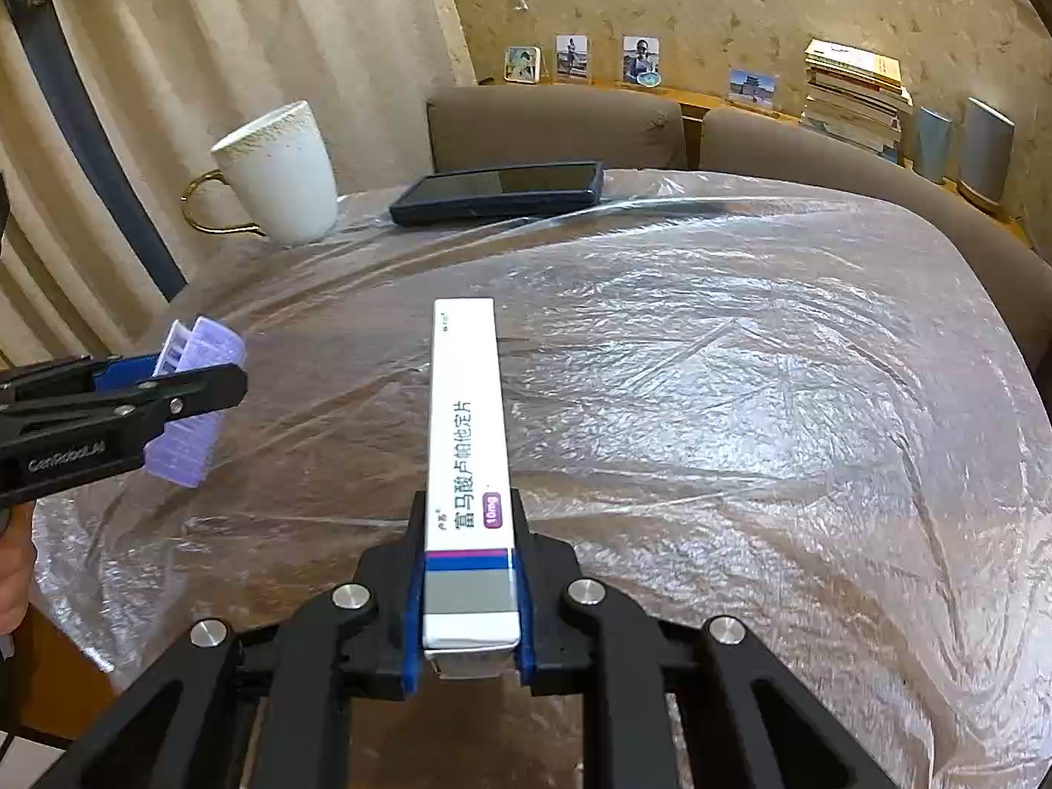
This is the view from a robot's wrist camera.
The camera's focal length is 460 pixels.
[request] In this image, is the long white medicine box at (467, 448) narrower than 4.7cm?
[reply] yes
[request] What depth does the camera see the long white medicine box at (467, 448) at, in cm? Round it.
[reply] roughly 12cm
